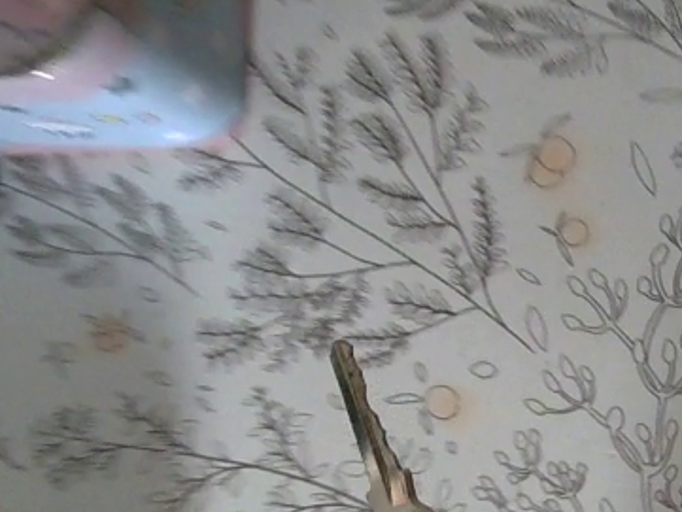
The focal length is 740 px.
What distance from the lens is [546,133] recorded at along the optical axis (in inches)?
7.24

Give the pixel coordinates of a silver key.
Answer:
(371, 437)

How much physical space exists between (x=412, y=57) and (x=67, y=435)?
5.63 inches

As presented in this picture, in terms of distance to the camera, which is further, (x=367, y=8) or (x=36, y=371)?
(x=36, y=371)

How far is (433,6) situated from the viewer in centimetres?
19.4

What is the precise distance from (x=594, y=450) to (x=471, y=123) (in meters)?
0.089

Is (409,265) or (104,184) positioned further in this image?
(104,184)

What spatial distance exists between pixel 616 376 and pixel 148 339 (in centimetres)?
12.7

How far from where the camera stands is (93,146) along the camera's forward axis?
21.5 cm

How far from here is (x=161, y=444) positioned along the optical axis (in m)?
0.209

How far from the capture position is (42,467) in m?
0.219

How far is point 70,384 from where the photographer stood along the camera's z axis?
8.58 inches

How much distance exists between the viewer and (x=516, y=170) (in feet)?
0.609

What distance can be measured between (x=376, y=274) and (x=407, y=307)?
12 millimetres

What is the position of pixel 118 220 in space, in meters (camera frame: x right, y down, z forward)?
(-0.062, -0.010, 0.217)

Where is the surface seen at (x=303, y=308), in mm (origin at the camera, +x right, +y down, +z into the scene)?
(-10, 14, 200)

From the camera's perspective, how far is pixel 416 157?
0.634ft

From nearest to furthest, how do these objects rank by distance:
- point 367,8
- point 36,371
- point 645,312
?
point 645,312, point 367,8, point 36,371
